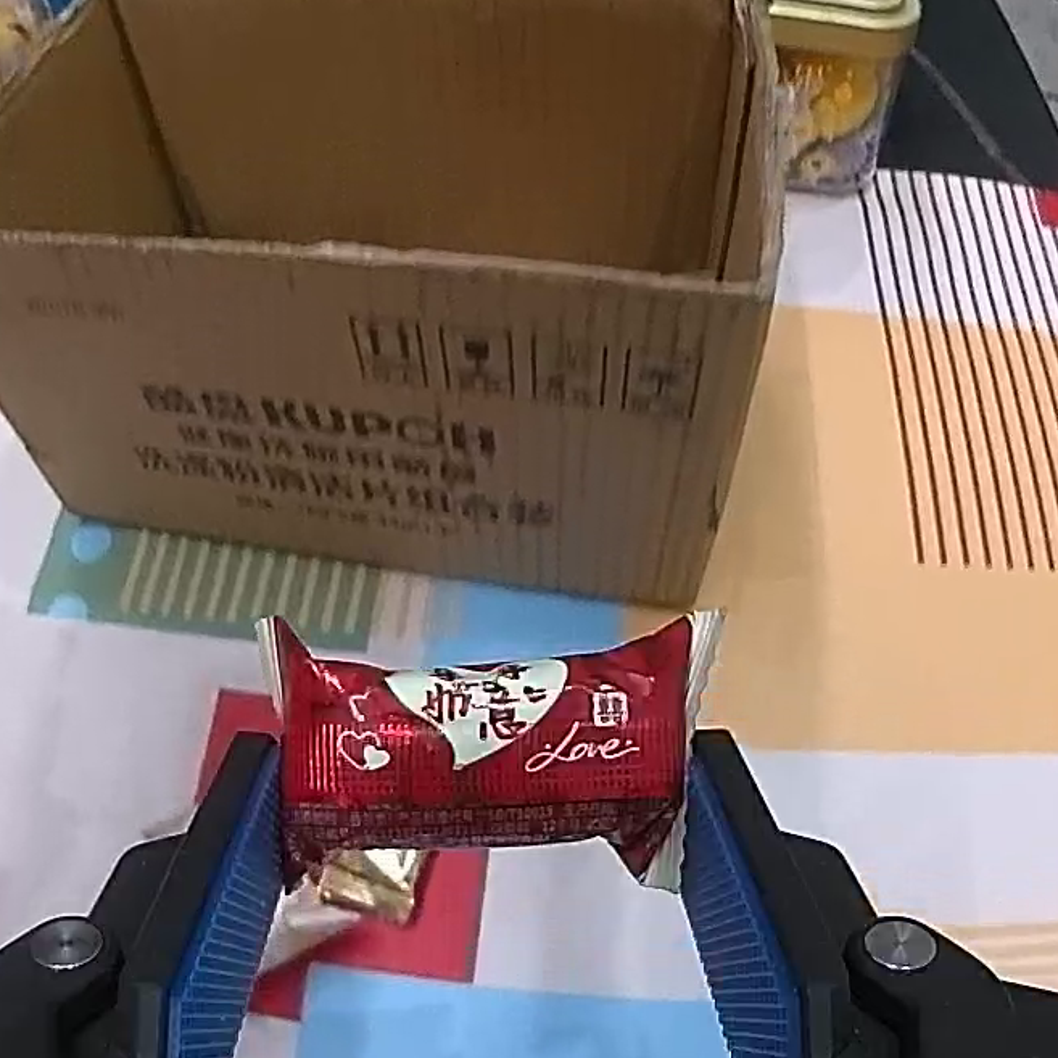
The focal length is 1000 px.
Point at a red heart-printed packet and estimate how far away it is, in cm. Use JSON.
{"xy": [541, 748], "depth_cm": 10.4}
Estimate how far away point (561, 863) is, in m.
0.283
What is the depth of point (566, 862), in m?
0.283
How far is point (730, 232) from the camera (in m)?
0.312
